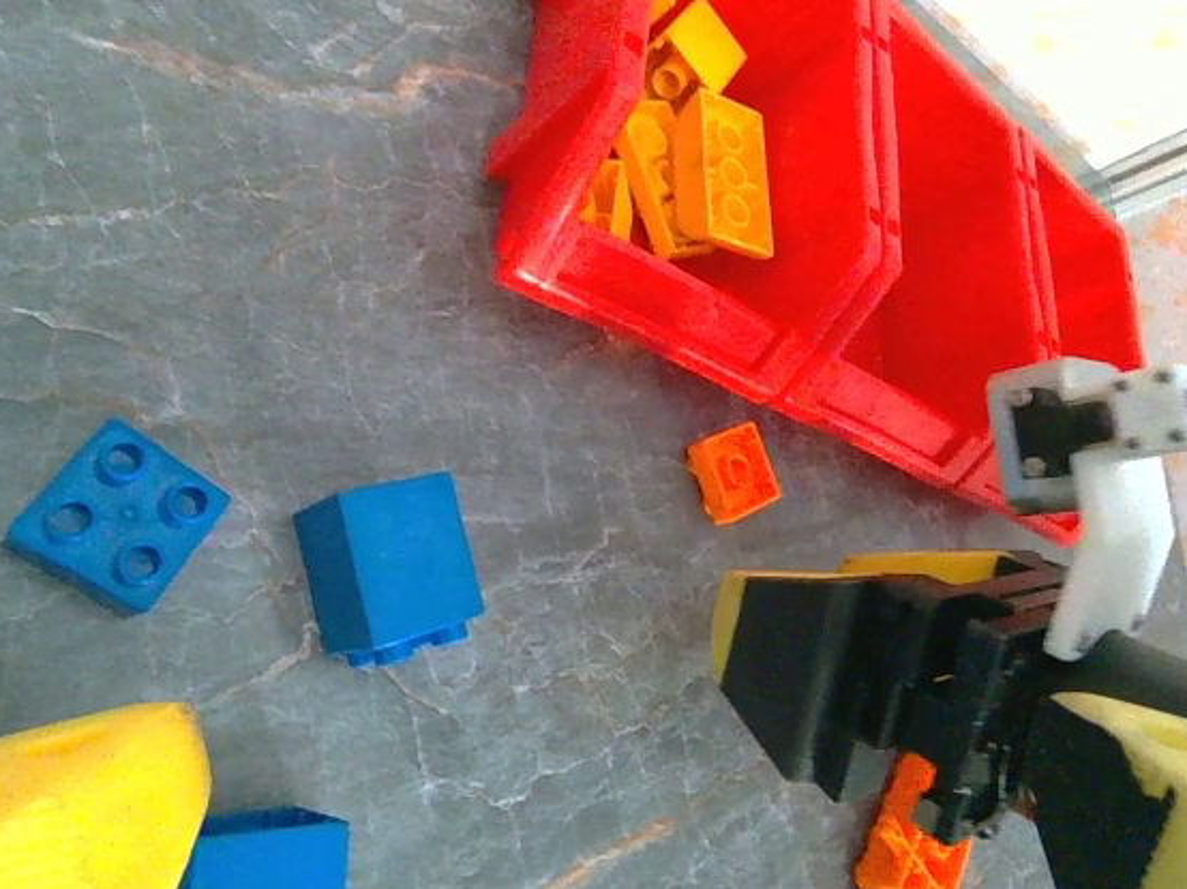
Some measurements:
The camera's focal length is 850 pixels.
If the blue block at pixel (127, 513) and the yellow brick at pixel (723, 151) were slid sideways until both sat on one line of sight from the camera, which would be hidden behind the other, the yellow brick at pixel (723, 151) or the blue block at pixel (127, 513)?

The yellow brick

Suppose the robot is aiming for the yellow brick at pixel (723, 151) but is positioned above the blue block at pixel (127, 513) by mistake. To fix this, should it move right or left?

Right

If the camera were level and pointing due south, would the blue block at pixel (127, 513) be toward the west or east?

East

